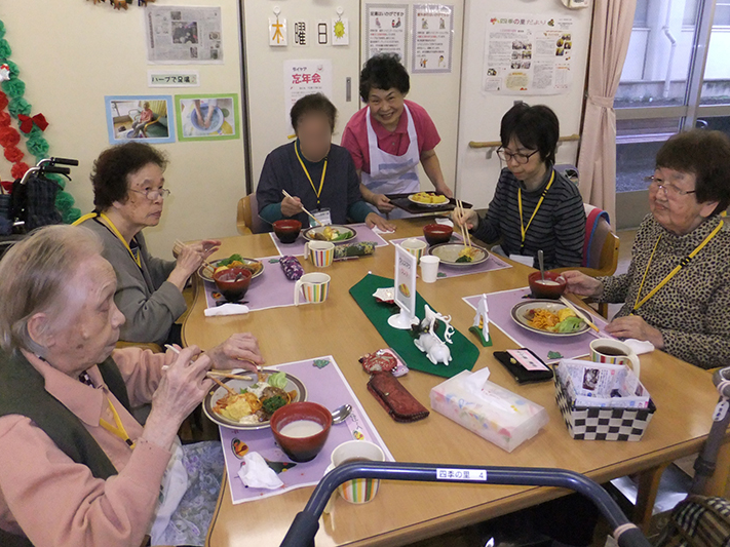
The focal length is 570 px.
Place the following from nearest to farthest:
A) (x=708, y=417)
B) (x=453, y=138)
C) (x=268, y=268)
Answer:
(x=708, y=417) < (x=268, y=268) < (x=453, y=138)

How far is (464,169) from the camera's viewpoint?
4583mm

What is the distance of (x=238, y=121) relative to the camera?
3.88 meters

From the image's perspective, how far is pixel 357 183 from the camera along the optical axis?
309cm

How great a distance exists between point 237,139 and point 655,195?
9.39ft

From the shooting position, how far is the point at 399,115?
10.5 feet

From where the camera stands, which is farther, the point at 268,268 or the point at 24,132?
the point at 24,132

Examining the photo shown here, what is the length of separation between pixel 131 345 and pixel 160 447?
810 mm

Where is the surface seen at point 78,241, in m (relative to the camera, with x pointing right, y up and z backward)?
(-0.60, 0.07, -1.18)

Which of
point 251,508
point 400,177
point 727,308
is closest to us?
point 251,508

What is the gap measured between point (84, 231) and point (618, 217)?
5.19 m

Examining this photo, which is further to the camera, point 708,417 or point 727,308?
point 727,308

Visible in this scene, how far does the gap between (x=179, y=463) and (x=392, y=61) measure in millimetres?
2381

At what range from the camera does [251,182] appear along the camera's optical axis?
406 cm

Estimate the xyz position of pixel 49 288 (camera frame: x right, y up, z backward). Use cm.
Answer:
(-61, -3, -109)

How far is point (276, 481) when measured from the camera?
3.63 ft

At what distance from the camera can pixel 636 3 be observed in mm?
4693

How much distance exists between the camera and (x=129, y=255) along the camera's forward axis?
1973 millimetres

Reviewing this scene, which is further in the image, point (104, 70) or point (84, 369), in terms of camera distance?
point (104, 70)

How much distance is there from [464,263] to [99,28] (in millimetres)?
2780

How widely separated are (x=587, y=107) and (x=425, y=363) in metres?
4.05

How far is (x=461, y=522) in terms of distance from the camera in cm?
107

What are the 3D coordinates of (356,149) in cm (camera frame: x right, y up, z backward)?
(-5, 72, -327)
